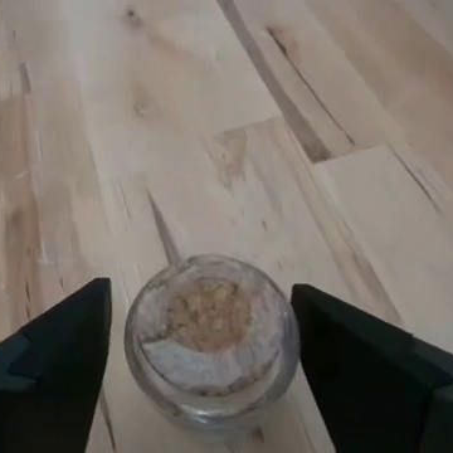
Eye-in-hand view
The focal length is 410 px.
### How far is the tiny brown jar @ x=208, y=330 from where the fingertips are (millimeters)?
19 millimeters.

